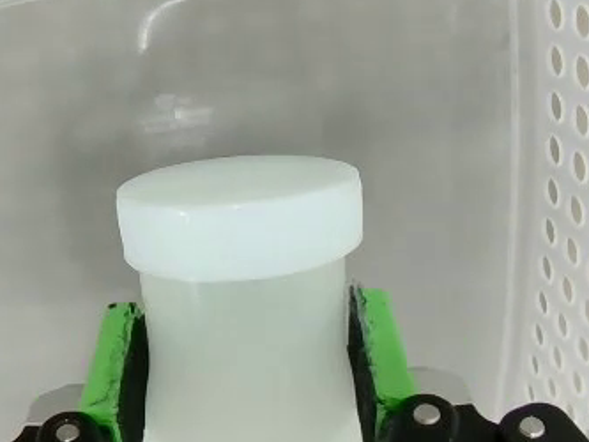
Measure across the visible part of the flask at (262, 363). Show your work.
Actual size ≈ 4.2 cm
Edge pixels: (150, 367), (346, 361)
Apparent size = √((346 - 150)² + (367 - 361)²) = 196 px
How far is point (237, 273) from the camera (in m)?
0.121
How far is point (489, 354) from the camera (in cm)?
19.4
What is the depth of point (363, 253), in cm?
17.7
